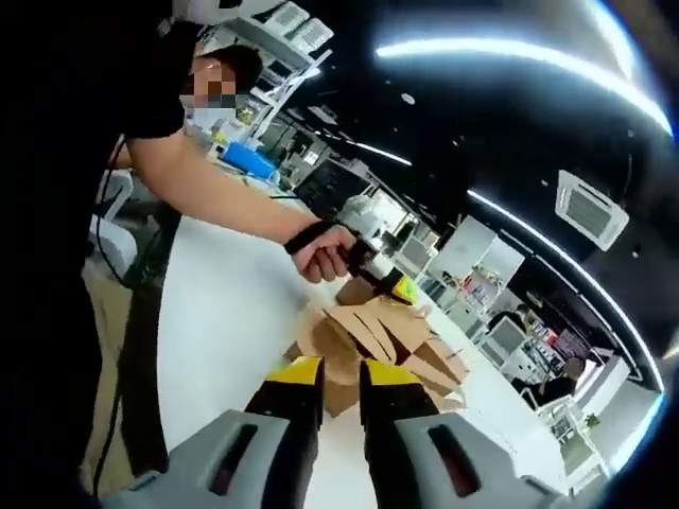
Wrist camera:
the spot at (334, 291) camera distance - 489 millimetres
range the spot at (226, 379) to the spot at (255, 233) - 223 millimetres
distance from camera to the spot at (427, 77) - 1891 millimetres
